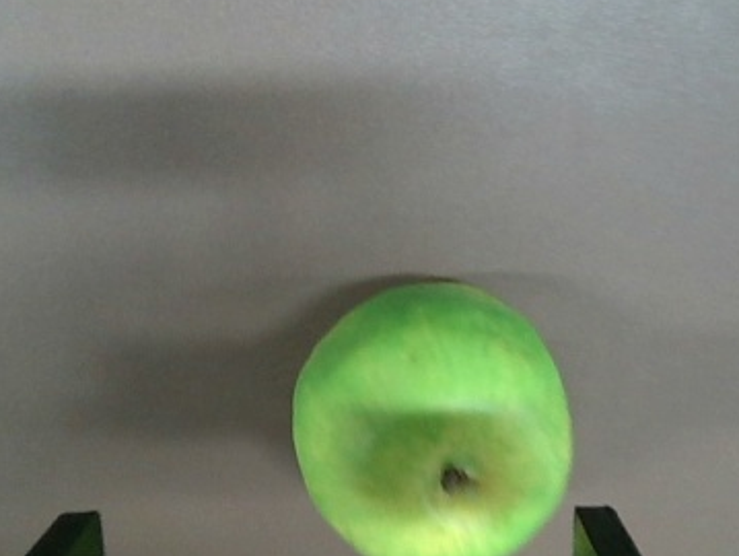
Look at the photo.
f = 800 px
Q: From the camera, how far is the spot at pixel 717,91? No need to be exact.
A: 23 cm
Q: What's the front-to-back distance from the spot at pixel 688,130 to the spot at pixel 73,431, relative to the camera? No need to be exact.
A: 4 cm
Q: What is the distance between the camera and the apple at 433,427? No need to be exact.
A: 20 cm
Q: How far are the spot at pixel 688,130 and the spot at pixel 328,328 from each other? No need to be exact.
A: 13 cm
Q: How far away from the viewer does the spot at pixel 328,328 sit? No need to be exact.
A: 26 cm
Q: Looking at this photo, what's the depth of the spot at pixel 608,320? No need to be exact.
A: 26 cm
Q: I'm wondering how far the spot at pixel 717,91 is from the apple at 433,427. No need to be exact.
A: 13 cm
